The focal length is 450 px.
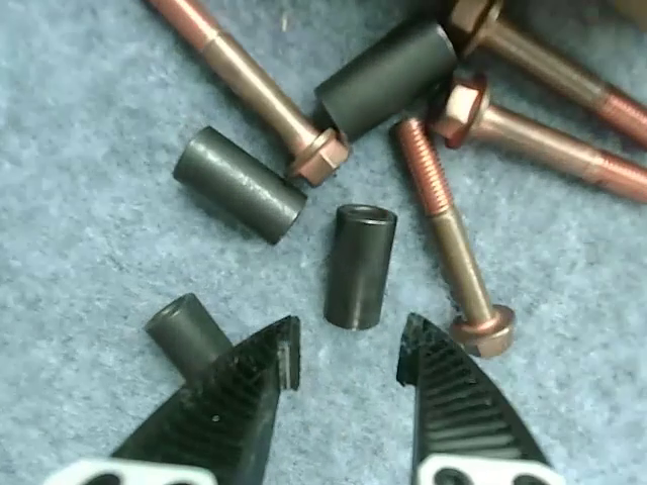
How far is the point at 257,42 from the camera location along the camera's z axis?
12.5cm

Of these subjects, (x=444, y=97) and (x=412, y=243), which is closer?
(x=444, y=97)

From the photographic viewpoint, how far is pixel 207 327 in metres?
0.140

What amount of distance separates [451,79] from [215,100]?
65 mm

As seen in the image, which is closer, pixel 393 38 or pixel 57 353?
pixel 393 38

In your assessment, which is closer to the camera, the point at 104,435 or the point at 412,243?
the point at 412,243

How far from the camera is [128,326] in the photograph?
0.495 ft

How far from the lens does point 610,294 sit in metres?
0.147

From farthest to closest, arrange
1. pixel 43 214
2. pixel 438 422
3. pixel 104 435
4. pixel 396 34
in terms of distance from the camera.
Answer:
1. pixel 104 435
2. pixel 43 214
3. pixel 396 34
4. pixel 438 422

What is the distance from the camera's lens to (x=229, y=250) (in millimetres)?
142

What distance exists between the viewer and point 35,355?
154 mm

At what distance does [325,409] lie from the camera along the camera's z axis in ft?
0.527

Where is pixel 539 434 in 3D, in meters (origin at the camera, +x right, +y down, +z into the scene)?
(0.073, 0.069, 0.164)

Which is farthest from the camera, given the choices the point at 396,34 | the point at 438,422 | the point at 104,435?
the point at 104,435

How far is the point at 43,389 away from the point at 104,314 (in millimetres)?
39

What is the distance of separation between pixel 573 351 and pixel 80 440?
17.6 cm

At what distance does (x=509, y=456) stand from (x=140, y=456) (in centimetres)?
6.2

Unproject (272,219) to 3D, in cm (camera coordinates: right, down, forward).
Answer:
(-1.7, -0.6, 12.5)

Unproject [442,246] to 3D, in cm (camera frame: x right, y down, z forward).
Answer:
(3.2, 0.1, 13.4)

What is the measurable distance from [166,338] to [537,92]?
5.06 inches

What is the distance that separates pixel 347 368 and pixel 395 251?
1.77 inches

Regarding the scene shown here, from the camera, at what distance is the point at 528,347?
0.153m

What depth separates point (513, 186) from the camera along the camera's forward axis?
13.6 cm
